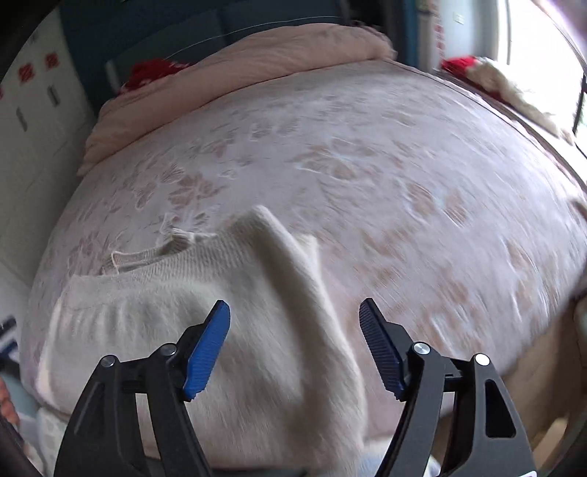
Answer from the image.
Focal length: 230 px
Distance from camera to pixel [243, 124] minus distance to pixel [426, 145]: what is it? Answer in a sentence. The depth of pixel [243, 124] exceeds that of pixel [426, 145] by 15.9 centimetres.
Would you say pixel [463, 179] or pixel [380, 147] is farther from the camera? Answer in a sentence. Of pixel [463, 179] and pixel [380, 147], the one sitting further away is pixel [380, 147].
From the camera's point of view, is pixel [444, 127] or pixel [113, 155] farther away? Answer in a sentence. Of pixel [113, 155] and pixel [444, 127], the one sitting further away is pixel [113, 155].
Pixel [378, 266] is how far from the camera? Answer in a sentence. The camera is separated from pixel [378, 266] by 23.5 centimetres.
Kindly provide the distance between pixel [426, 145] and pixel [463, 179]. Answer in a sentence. Pixel [426, 145] and pixel [463, 179] are 10.7 centimetres apart.
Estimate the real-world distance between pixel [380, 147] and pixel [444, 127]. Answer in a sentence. Measured point to point, pixel [380, 147] and pixel [444, 127] are 21.9 centimetres apart.
